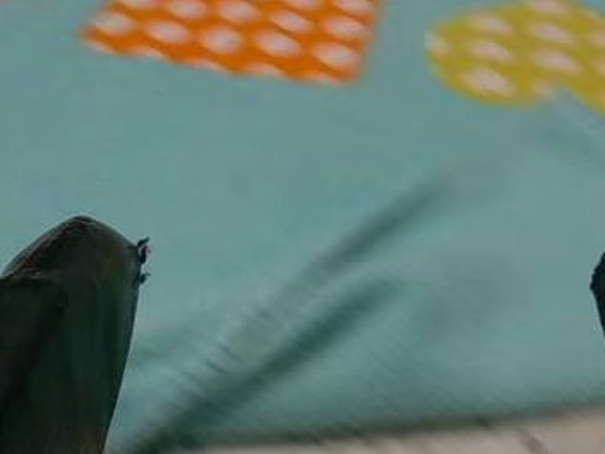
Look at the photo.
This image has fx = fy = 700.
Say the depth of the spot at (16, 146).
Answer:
0.274 meters
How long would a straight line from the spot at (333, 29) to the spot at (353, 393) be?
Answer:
0.212 meters
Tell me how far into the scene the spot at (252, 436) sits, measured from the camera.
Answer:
0.186 meters
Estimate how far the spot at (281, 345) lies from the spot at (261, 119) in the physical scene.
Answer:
0.128 meters
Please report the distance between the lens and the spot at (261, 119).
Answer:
0.291 meters
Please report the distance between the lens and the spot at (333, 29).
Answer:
0.348 meters
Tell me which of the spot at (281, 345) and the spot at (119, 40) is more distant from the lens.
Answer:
the spot at (119, 40)
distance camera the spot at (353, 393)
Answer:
0.191 meters
